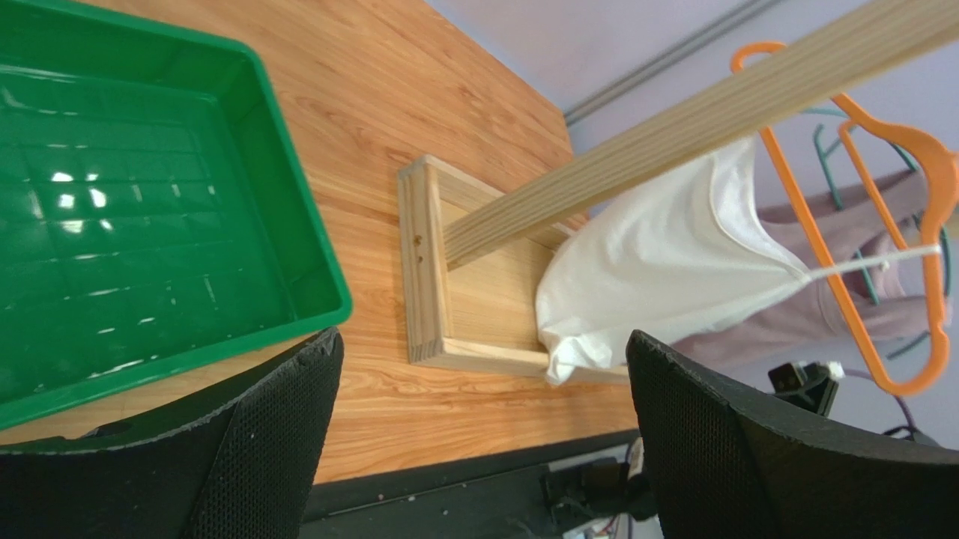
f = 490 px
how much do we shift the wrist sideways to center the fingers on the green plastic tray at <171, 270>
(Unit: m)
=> Left: 0.231 m
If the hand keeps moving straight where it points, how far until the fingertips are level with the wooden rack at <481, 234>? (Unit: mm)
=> About 269 mm
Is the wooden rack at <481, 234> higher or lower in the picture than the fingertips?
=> Higher
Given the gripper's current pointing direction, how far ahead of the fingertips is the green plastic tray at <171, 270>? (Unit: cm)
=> About 14.5 cm
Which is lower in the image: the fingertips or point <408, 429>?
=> Point <408, 429>
